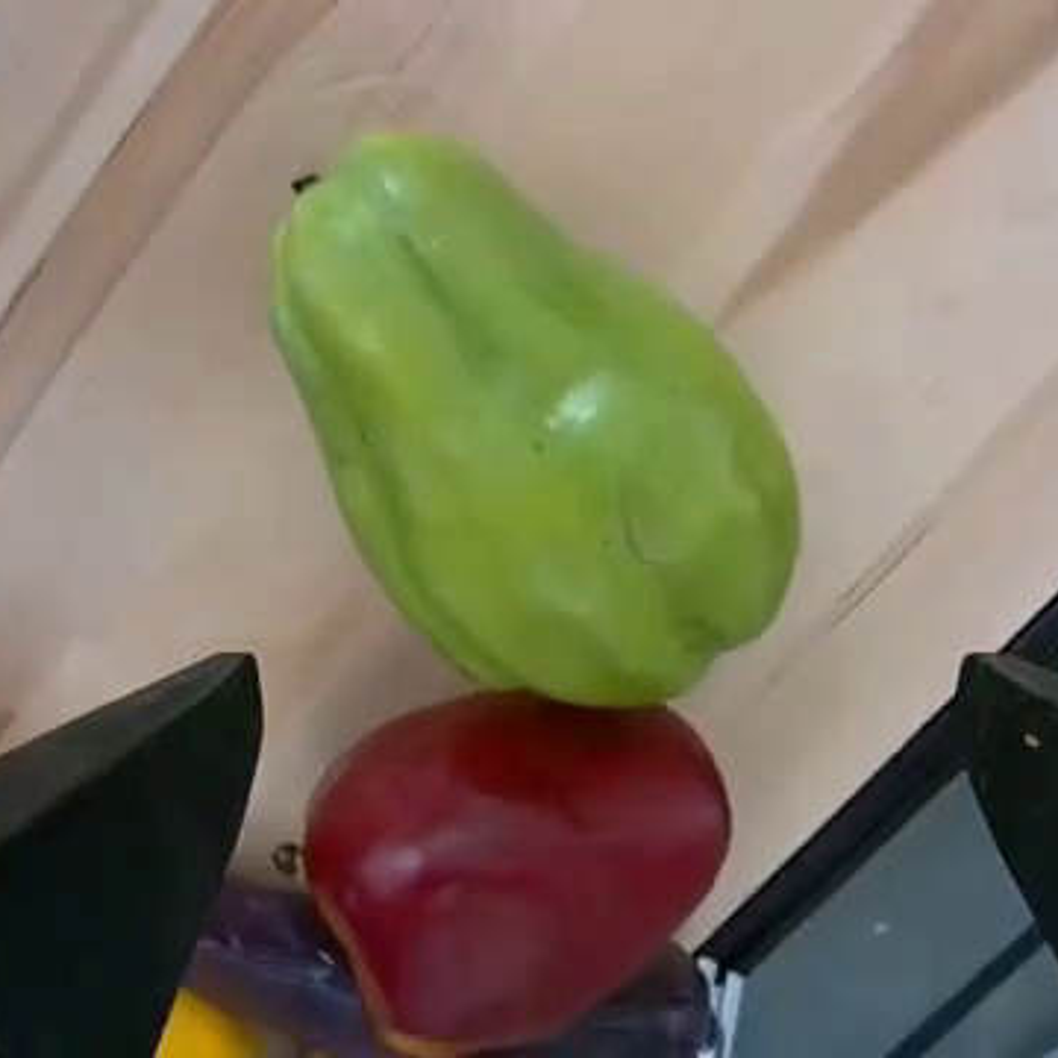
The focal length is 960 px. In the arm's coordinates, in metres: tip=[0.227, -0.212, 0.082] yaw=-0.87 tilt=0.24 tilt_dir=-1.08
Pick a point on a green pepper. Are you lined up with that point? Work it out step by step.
Green pepper: pixel (527, 415)
Spot straight below the gripper: (537, 562)
Error right in the image ≈ 0.000 m
Error up in the image ≈ 0.022 m
Image right, in the arm's axes = (cos(yaw), sin(yaw)) = (cos(-0.87), sin(-0.87)) = (0.645, -0.764)
Image up, in the arm's axes = (-sin(yaw), cos(yaw)) = (0.764, 0.645)
Move = error right * image right + error up * image up = 0.000 * (0.645, -0.764) + 0.022 * (0.764, 0.645) = (0.017, 0.014) m
Target = tip + move = (0.227, -0.212) + (0.017, 0.014) = (0.244, -0.198) m
Distance to move = sqrt(0.017^2 + 0.014^2) = 0.022 m
Lined up (within 0.02 m)? 0.022 >= 0.02, so no
